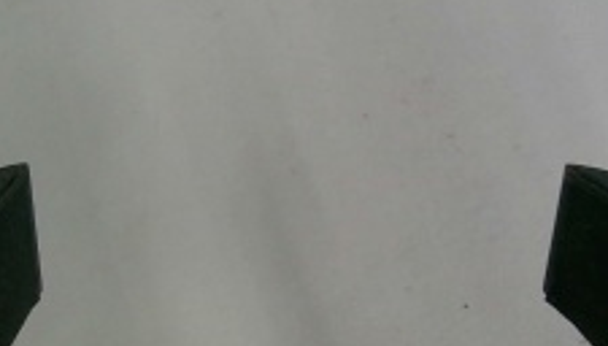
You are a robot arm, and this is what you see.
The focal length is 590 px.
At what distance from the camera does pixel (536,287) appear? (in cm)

22.2 cm

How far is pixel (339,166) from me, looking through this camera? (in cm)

21.9 cm

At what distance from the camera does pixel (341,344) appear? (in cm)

21.7 cm

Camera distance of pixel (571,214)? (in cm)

9.7 cm

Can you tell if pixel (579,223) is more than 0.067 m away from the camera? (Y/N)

Y

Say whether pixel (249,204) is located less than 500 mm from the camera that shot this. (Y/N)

Y

